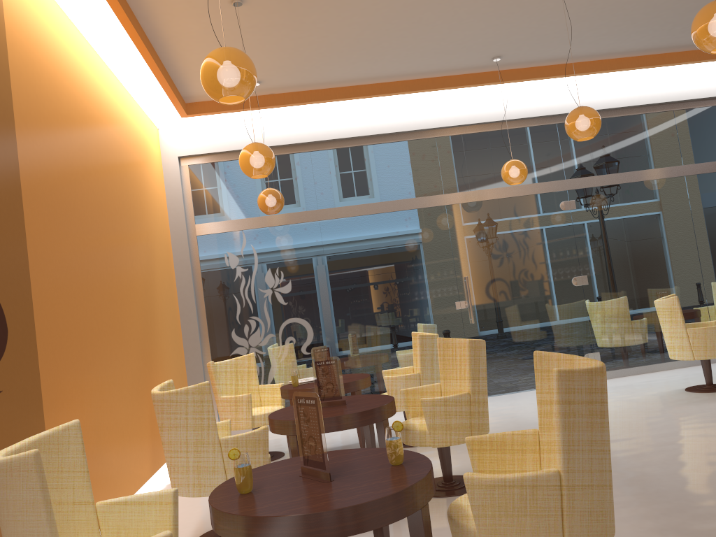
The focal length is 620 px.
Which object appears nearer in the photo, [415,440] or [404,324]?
[415,440]

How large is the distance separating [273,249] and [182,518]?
3903 millimetres

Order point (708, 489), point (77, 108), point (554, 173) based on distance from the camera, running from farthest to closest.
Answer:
point (554, 173), point (77, 108), point (708, 489)

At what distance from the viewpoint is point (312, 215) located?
7848 millimetres

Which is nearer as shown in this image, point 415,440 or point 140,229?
point 415,440

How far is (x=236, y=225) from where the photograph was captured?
7.76 metres

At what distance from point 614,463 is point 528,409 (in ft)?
7.75

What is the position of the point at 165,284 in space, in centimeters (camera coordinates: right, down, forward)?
(-217, 19, 699)

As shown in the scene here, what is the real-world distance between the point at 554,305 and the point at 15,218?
6400mm

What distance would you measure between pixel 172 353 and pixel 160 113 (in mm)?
2769

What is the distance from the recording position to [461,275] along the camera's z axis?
794cm

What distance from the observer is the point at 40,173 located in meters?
3.92

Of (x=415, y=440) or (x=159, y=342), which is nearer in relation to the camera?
(x=415, y=440)

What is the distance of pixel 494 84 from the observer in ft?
25.2

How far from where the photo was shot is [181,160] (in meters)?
7.77

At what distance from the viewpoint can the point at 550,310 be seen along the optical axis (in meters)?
8.00

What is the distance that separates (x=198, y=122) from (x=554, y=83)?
4573 mm

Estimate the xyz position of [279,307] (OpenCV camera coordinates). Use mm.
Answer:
(-981, 484, 7732)

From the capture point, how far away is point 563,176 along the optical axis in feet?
26.7

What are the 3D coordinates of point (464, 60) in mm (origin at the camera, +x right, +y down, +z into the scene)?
(1233, -2405, 7168)

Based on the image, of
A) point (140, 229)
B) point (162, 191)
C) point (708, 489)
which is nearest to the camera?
point (708, 489)

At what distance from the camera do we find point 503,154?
8117mm

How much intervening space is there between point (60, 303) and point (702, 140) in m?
8.10
